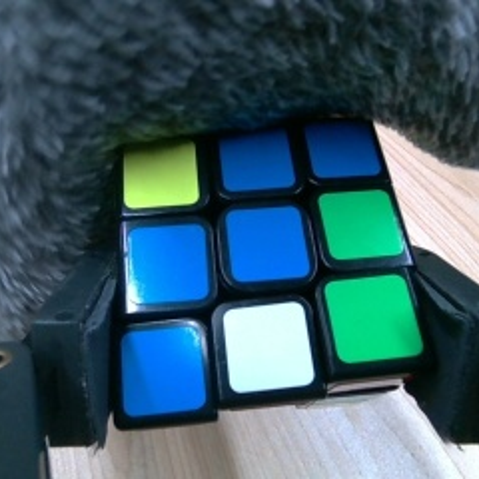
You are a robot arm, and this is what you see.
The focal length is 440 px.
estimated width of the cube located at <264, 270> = 54 millimetres
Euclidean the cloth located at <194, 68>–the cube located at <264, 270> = 43 millimetres
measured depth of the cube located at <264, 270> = 80 millimetres
